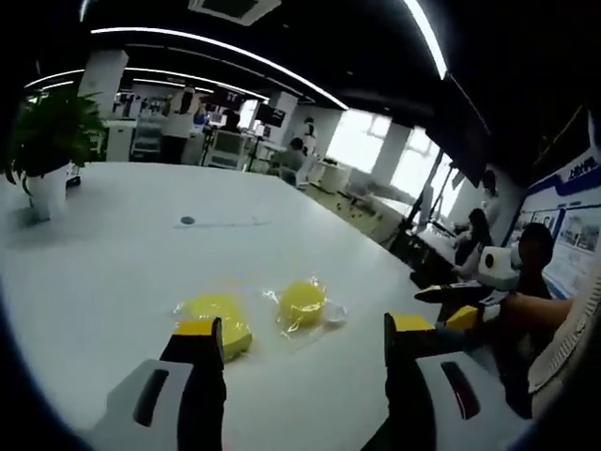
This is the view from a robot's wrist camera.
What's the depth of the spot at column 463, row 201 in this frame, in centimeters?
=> 329.9 cm
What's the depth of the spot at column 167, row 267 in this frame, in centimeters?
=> 30.5 cm
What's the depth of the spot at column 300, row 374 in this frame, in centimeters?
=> 22.8 cm
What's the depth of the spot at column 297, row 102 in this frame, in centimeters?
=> 614.0 cm
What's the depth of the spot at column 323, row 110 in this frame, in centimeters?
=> 569.1 cm
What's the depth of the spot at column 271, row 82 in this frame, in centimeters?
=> 507.0 cm
